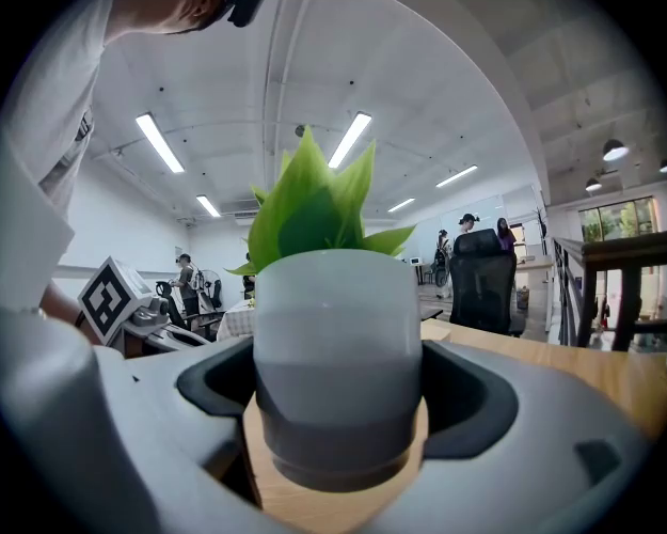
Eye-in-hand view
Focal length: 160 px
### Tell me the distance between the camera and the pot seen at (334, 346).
0.05 m

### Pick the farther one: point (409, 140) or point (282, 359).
Point (409, 140)

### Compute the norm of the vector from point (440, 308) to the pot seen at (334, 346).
3.50 m

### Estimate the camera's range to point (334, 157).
2.30 m

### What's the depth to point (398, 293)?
0.06 m

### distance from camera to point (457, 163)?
3.38 m

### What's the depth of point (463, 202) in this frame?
3.75 m

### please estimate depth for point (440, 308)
2.75 m

